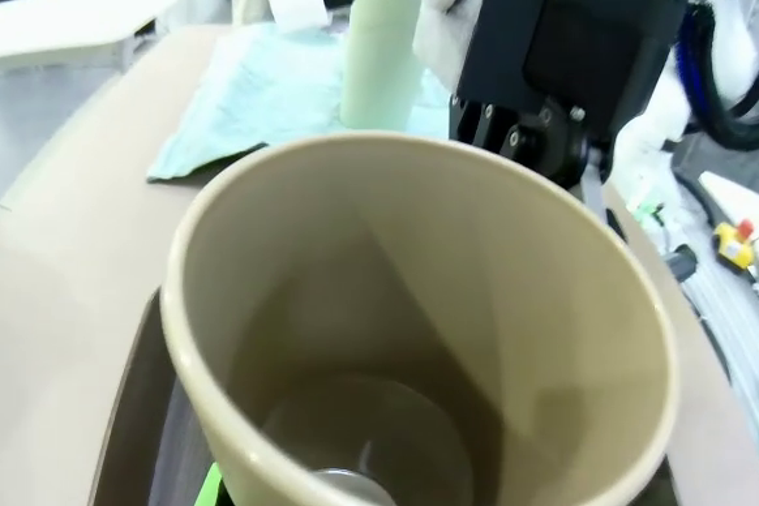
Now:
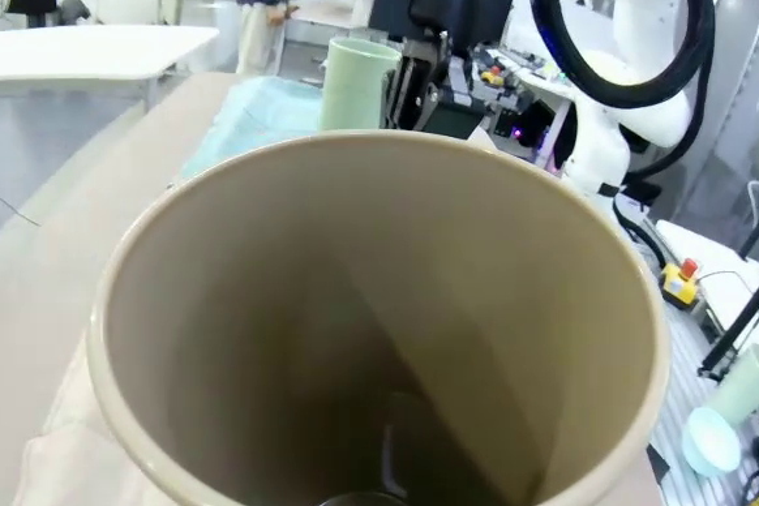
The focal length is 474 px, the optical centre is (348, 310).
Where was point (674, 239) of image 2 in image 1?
[721, 194]
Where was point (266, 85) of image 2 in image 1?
[265, 33]
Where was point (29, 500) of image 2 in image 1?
out of view
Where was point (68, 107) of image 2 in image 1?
[45, 85]
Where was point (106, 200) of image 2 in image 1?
[62, 207]
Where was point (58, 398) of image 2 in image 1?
out of view
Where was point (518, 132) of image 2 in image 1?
hidden
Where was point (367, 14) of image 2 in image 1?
out of view
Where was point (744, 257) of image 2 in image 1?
out of view
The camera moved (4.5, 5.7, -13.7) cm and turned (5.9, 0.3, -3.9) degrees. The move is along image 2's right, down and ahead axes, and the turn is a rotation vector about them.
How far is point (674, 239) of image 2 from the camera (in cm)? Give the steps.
In image 1: (721, 194)
Lens distortion: too large to triangulate
Depth ~ 98.4 cm
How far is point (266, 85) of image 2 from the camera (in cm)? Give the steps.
In image 1: (265, 33)
Lens distortion: too large to triangulate
Depth ~ 75.6 cm
